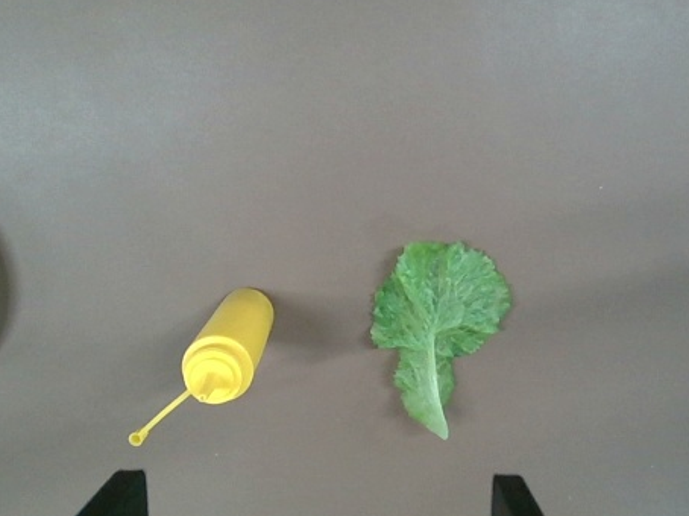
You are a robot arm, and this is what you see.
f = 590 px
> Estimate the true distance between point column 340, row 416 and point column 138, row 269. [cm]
22.7 centimeters
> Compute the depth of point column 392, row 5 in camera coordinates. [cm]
47.7 centimeters
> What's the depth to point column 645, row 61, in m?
0.483 meters
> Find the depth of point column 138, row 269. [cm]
52.3 centimeters
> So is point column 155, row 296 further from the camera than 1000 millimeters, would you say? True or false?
False
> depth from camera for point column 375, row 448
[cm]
55.6 centimeters
